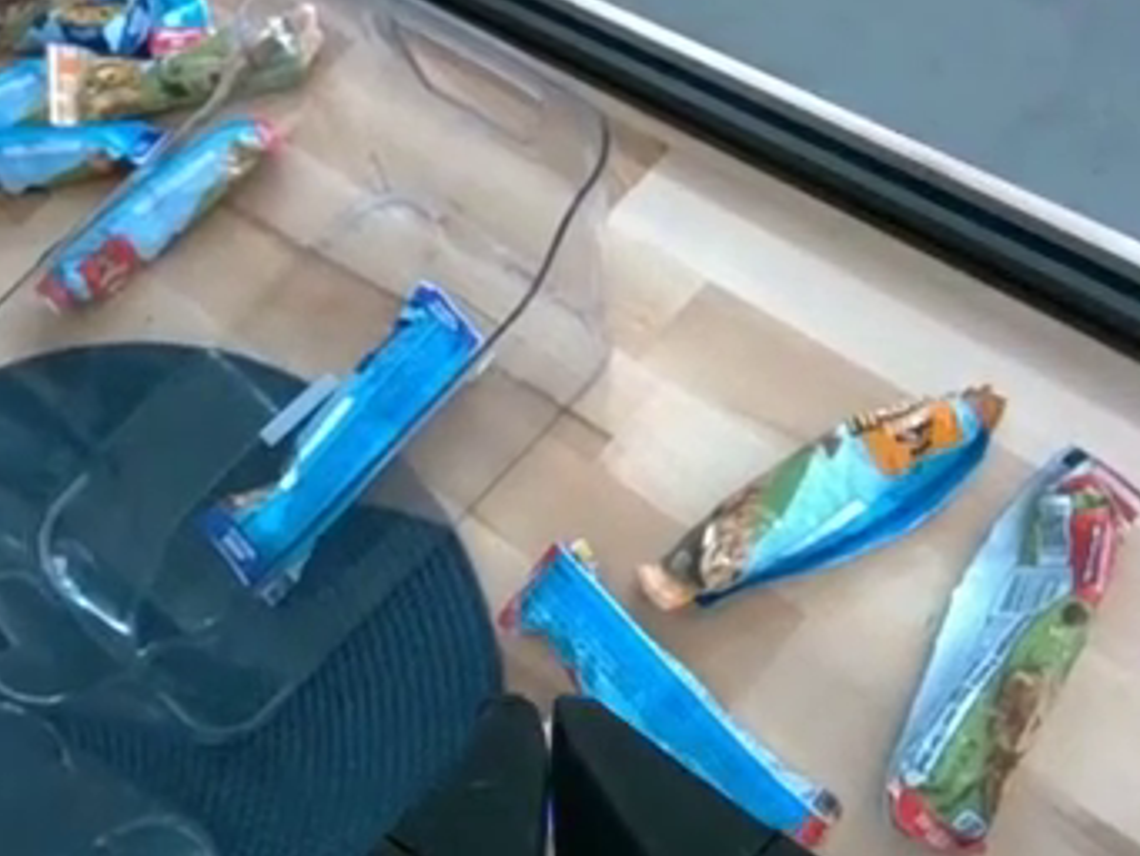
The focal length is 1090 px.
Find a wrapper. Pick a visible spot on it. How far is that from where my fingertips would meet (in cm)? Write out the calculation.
Where the fingertips would meet: pixel (567, 758), depth ≈ 10.9 cm
Wrapper: pixel (1028, 593), depth ≈ 33.6 cm
Ahead = object depth − fingertip depth = 33.6 − 10.9 = 22.7 cm
Right of the fingertips ≈ 16.5 cm
Down from the fingertips ≈ -1.2 cm
Distance = √(ahead² + right² + down²) = √(22.7² + 16.5² + (-1.2)²) = 28.1 cm
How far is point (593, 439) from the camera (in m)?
0.411
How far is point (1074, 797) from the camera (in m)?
0.324
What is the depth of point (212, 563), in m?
0.430
